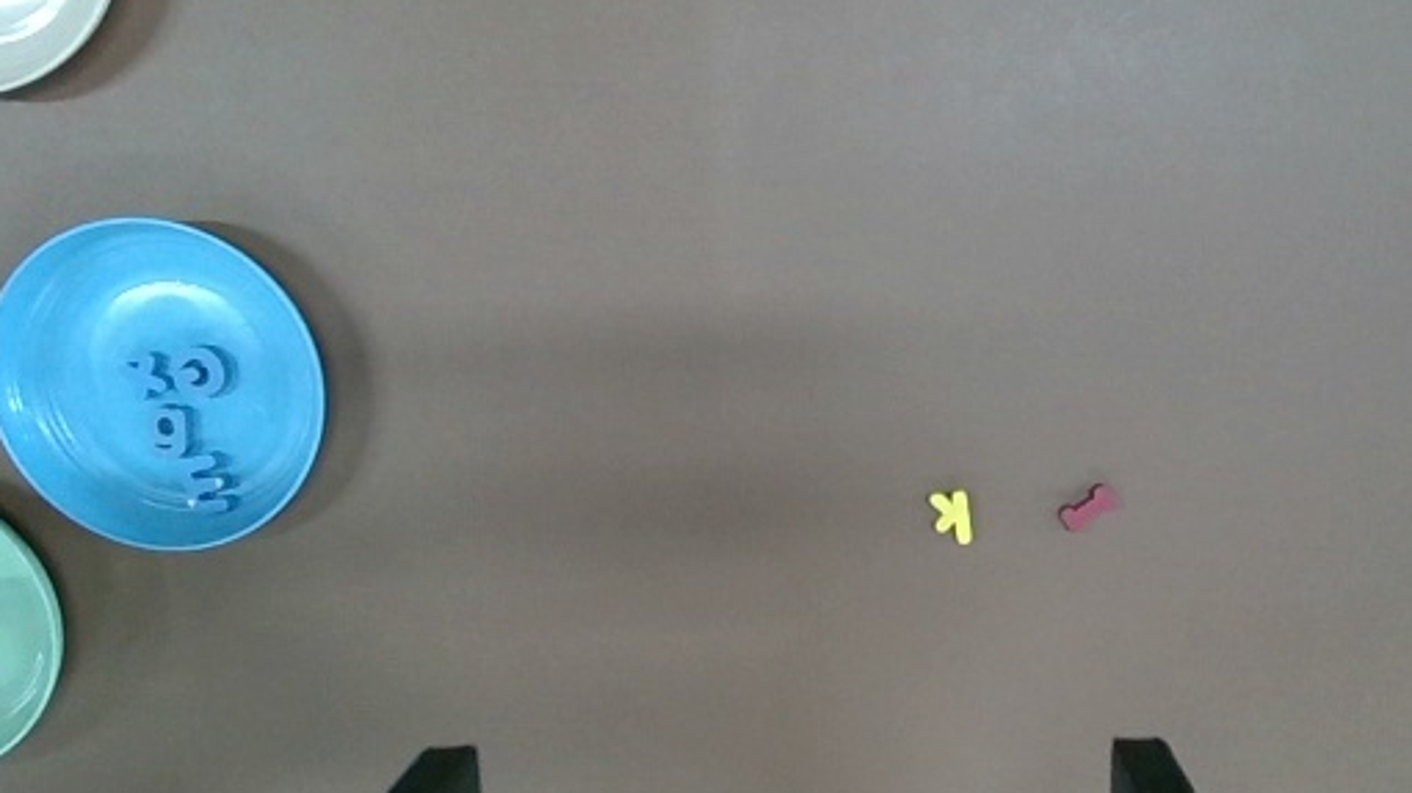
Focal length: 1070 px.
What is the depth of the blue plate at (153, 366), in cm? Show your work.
True size ≈ 19.8 cm
Opposite edges: (29, 258), (281, 510)
Size in pixels = √((281 − 29)² + (510 − 258)²) = 356 px
Depth = focal length × true size / size in pixels = 1070 × 19.8 / 356 = 59.5 cm
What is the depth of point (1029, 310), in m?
0.627
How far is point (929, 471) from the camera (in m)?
0.647
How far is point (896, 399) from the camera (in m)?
0.639
